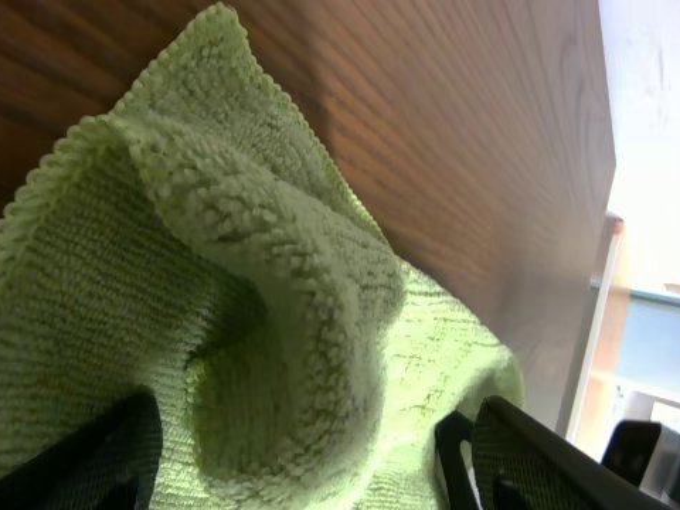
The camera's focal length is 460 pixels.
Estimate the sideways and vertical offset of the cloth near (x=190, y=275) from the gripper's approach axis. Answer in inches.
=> 0.9 in to the left, then 1.1 in up
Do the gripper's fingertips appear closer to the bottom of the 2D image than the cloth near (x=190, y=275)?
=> yes
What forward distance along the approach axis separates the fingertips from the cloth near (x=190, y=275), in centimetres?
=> 1.0 cm
